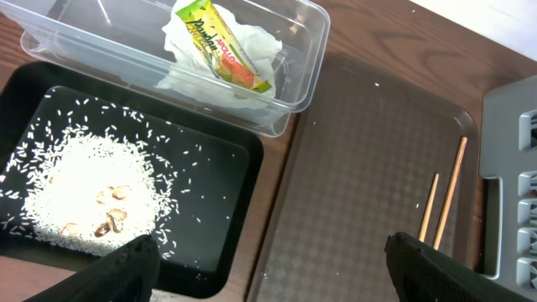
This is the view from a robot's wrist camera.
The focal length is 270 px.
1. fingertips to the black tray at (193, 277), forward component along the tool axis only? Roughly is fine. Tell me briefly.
Roughly 14 centimeters.
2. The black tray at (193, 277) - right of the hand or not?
No
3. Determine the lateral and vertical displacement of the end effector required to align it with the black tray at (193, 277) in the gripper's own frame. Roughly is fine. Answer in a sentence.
The gripper should go 9 centimeters to the left and 19 centimeters down.
